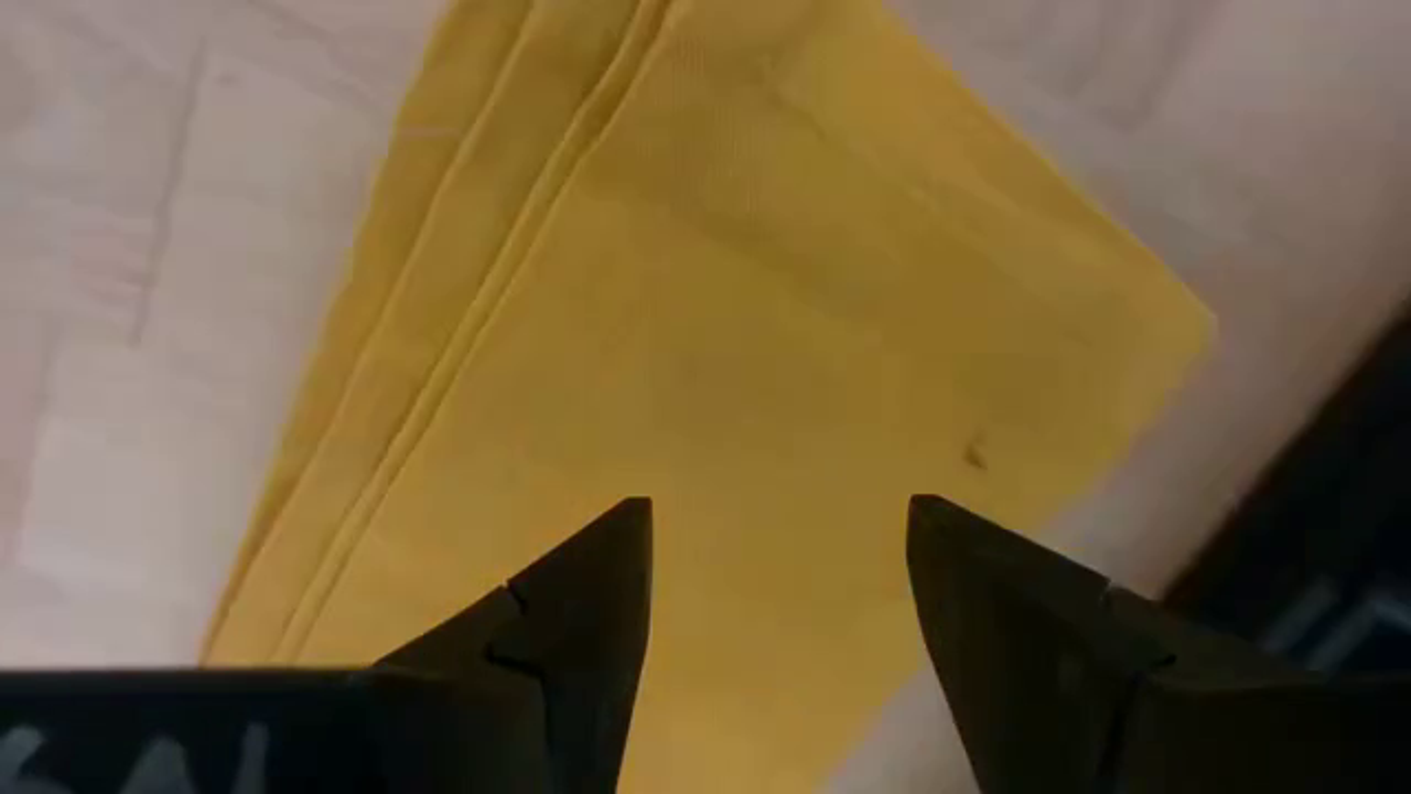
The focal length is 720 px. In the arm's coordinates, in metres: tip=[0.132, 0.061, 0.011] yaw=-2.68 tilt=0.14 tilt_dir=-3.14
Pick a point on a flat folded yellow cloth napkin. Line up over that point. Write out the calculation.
Flat folded yellow cloth napkin: pixel (728, 356)
Where the gripper would land: (753, 459)
Gap right in the picture ~ -0.005 m
Gap up in the picture ~ 0.020 m
Picture right, in the arm's axes = (cos(yaw), sin(yaw)) = (cos(-2.68), sin(-2.68)) = (-0.895, -0.445)
Picture up, in the arm's axes = (-sin(yaw), cos(yaw)) = (0.445, -0.895)
Move = gap right * picture right + gap up * picture up = -0.005 * (-0.895, -0.445) + 0.020 * (0.445, -0.895) = (0.013, -0.016) m
Goal = tip + move = (0.132, 0.061) + (0.013, -0.016) = (0.145, 0.045) m
Length of the move = sqrt(0.013**2 + (-0.016)**2) = 0.021 m
Lined up before moving (within 0.02 m)? 0.021 >= 0.02, so no
